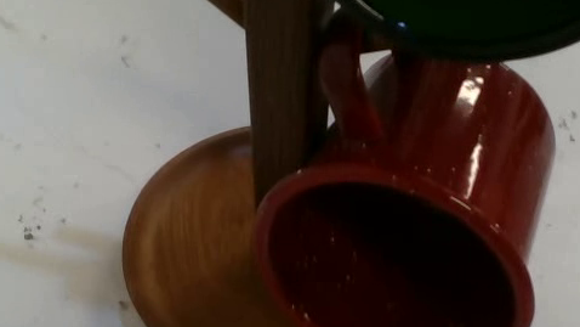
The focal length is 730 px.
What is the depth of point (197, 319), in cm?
32.4
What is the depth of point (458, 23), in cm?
17.7
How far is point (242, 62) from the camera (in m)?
0.440
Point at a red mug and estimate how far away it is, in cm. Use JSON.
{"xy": [393, 242], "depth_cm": 31.2}
